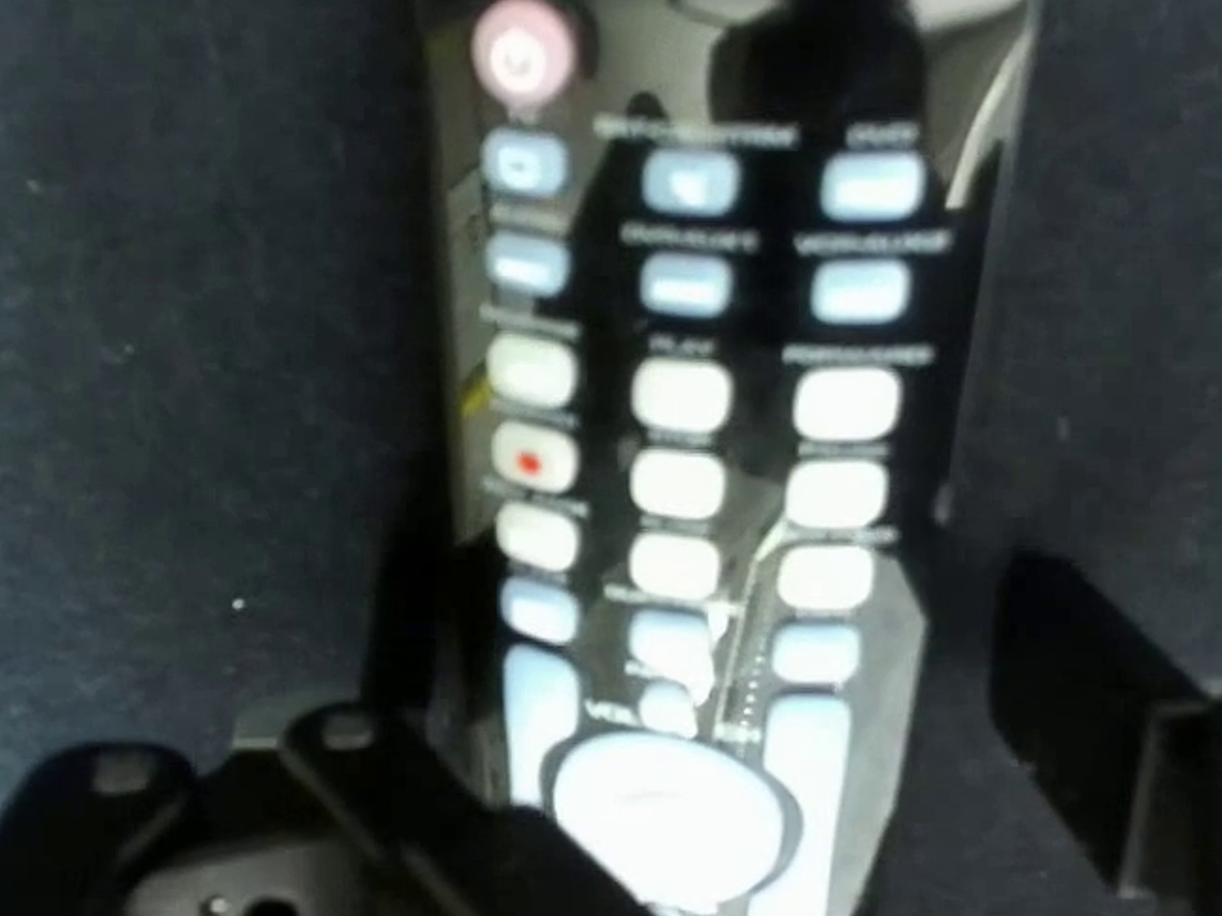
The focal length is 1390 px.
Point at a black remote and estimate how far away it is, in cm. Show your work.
Pixel: (712, 388)
Edge pixels: (446, 314), (960, 385)
Apparent size = √((960 − 446)² + (385 − 314)²) = 519 px
Physical size ≈ 4.6 cm
Distance = focal length × physical size ÷ apparent size = 1390 × 4.6 ÷ 519 = 12.3 cm
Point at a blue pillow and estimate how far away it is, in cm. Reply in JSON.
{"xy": [16, 237], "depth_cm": 13.9}
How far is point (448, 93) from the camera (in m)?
0.116
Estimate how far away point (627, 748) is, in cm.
14.8
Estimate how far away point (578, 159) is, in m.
0.113
